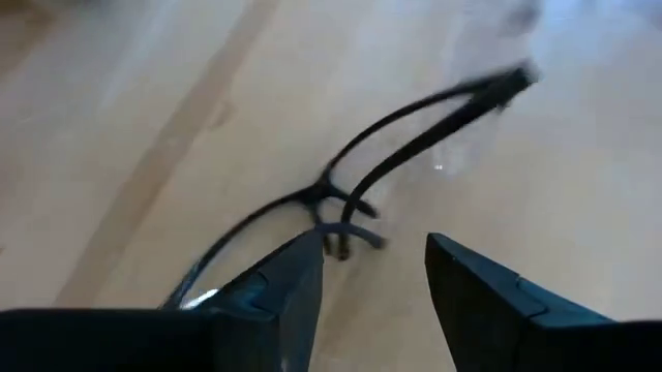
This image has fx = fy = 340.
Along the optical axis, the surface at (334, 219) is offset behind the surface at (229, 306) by 9.6 cm.
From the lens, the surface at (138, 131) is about 15.4 cm away.
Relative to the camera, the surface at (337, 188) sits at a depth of 16.0 cm.
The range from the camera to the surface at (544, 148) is 17.5 cm.
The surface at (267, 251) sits 15.1 cm from the camera.
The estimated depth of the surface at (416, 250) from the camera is 15.8 cm.
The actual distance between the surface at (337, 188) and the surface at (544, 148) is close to 11.2 cm.
